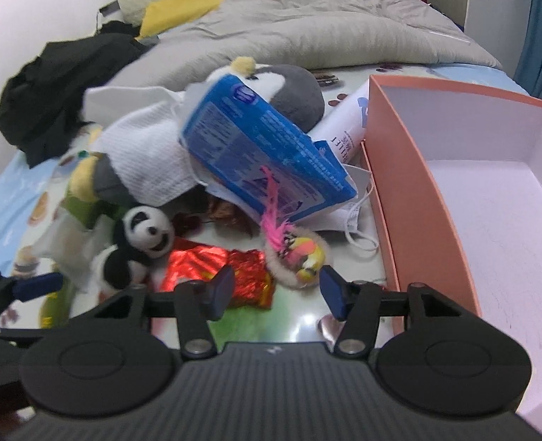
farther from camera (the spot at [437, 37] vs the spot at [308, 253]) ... the spot at [437, 37]
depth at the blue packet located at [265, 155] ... 20.3 cm
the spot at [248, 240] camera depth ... 27.4 cm
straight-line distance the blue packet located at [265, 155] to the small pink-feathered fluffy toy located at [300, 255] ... 8.6 cm
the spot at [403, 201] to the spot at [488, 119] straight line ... 22.0 cm
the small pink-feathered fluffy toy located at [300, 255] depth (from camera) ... 21.5 cm
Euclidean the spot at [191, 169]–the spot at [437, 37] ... 74.9 cm
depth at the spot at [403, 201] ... 17.9 cm
